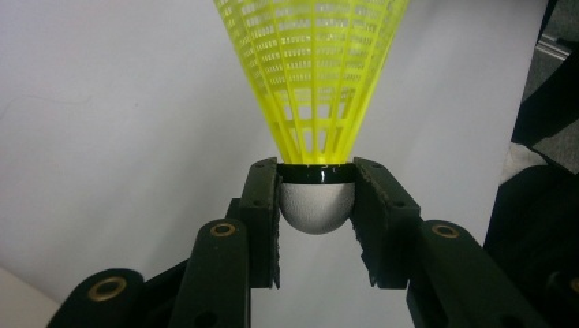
Measure how much further back pixel (96, 26) is relative to pixel (283, 115). Give it in inches.
6.0

Measure how much further back pixel (130, 140) is relative to pixel (406, 279). Give it in inches.
5.2

is the camera less than 4 inches away from pixel (190, 81)
(Y/N)
N

Find the distance between pixel (60, 125) and the camera. Give it in inches.
8.1

Does the gap between the lens and pixel (563, 258) exceed 20 inches? (Y/N)
N

